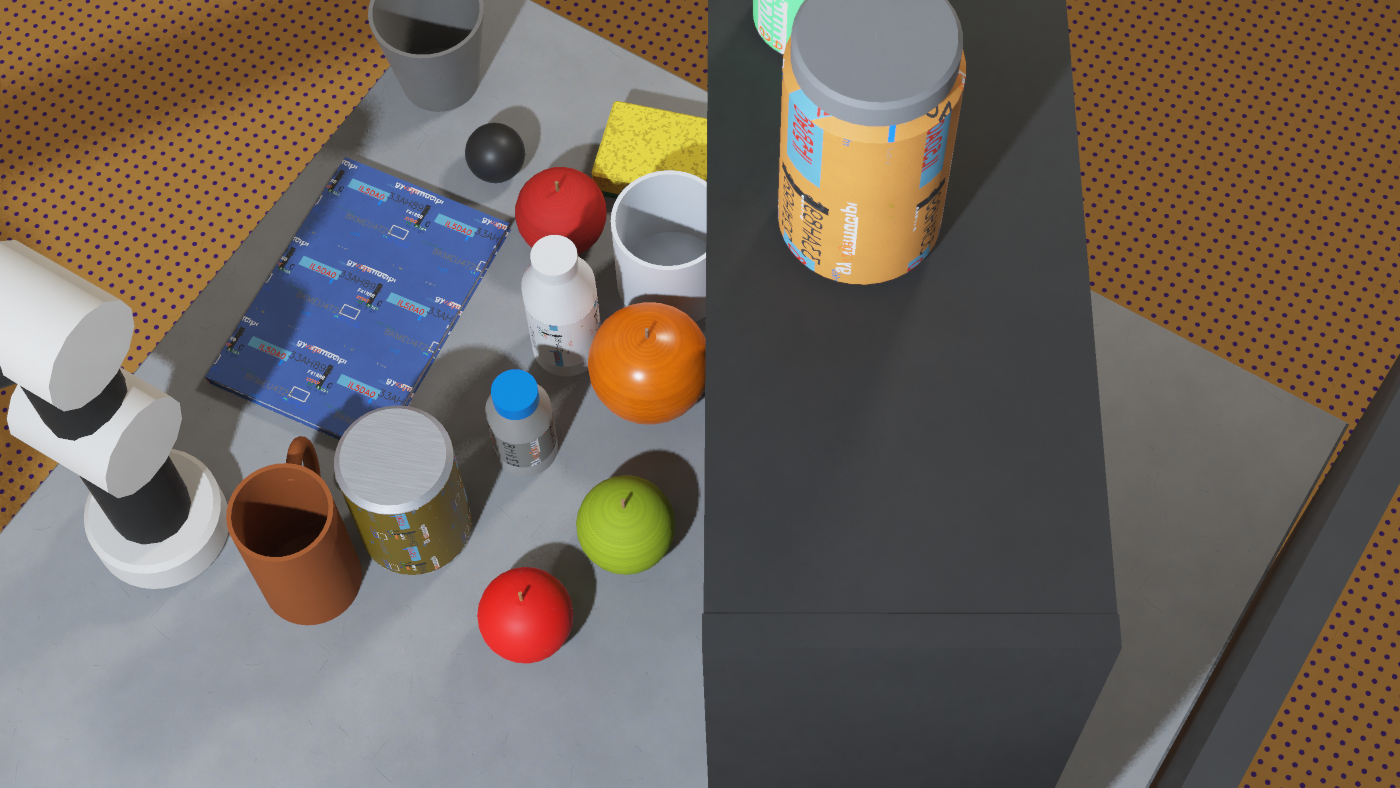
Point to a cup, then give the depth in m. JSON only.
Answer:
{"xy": [431, 34], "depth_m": 1.568}

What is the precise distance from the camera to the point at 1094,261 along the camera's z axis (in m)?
2.440

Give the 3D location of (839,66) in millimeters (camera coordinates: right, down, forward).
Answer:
(52, -121, 788)

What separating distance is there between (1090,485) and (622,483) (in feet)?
1.804

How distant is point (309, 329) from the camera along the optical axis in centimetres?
147.1

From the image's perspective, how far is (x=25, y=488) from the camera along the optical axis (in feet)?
7.660

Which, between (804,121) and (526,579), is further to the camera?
(526,579)

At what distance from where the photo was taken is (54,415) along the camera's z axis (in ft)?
3.956

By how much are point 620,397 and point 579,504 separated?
0.081m

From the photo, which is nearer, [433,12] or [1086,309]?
[1086,309]

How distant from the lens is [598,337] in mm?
1407

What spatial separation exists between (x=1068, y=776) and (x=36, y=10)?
5.917 feet

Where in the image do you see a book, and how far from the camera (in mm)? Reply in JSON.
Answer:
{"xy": [358, 301], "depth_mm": 1480}

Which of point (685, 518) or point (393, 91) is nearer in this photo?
point (685, 518)

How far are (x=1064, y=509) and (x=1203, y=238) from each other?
1.671 m

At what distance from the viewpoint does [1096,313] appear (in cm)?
147.8

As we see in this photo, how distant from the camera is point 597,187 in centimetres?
147.9

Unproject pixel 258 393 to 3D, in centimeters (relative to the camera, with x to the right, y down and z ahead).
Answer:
(-30.0, 0.0, 144.9)

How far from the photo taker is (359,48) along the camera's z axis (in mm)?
2587
